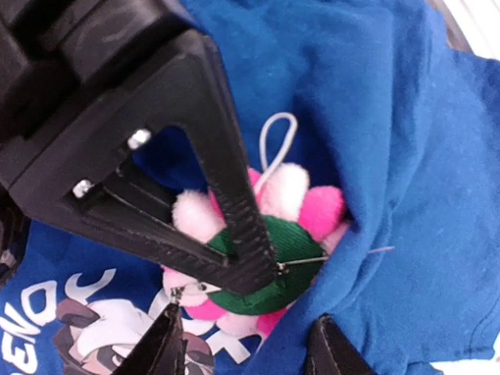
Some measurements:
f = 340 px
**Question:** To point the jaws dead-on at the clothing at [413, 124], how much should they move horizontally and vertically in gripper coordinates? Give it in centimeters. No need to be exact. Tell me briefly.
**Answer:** Move 8 centimeters right and 4 centimeters up.

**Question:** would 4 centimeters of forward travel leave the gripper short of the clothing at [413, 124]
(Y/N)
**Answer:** Y

